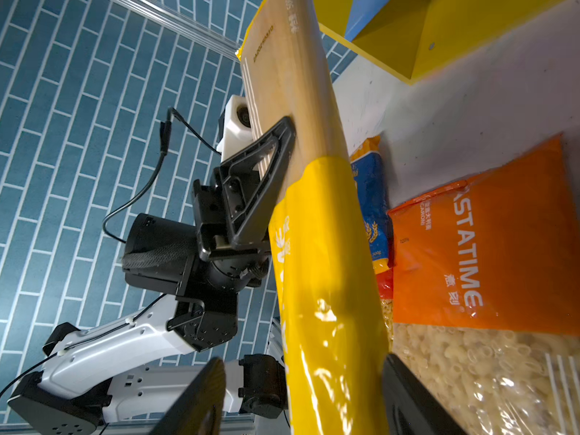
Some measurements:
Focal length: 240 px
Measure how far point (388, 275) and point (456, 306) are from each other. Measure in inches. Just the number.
4.0
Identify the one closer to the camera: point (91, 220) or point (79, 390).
point (79, 390)
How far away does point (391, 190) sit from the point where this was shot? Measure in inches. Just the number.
15.9
